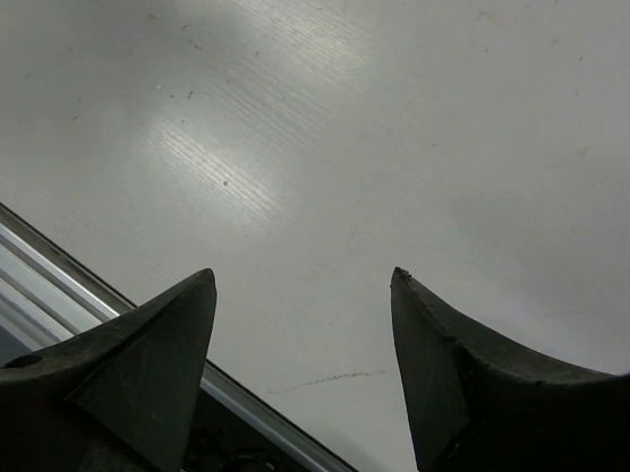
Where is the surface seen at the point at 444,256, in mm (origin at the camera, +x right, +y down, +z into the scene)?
(94, 15, 324)

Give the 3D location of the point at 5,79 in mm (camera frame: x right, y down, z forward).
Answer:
(-273, -138, 386)

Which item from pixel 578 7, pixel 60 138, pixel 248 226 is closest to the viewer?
pixel 578 7

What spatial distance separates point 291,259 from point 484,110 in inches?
6.98

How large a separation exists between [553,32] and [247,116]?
0.219 meters

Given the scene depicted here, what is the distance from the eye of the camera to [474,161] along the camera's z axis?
1.011ft

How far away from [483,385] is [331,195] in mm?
275

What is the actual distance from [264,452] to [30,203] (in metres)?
0.302

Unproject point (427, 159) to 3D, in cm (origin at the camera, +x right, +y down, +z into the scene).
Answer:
(8.0, -5.5, 31.5)

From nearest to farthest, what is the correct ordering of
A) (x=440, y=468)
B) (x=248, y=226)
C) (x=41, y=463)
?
(x=41, y=463) → (x=440, y=468) → (x=248, y=226)

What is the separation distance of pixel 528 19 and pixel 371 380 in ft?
0.924

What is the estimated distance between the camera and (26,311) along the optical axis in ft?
1.364

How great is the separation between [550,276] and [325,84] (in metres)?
0.210

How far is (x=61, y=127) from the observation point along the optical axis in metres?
0.381

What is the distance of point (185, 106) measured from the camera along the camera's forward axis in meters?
0.351

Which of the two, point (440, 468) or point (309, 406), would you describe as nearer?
point (440, 468)

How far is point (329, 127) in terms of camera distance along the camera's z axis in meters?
0.328

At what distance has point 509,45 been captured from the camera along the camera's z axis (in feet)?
0.956

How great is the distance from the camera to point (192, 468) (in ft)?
1.286

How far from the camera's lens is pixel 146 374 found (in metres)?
0.092

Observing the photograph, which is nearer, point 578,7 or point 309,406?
point 578,7

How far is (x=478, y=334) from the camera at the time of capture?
92 millimetres

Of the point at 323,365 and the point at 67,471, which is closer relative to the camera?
the point at 67,471
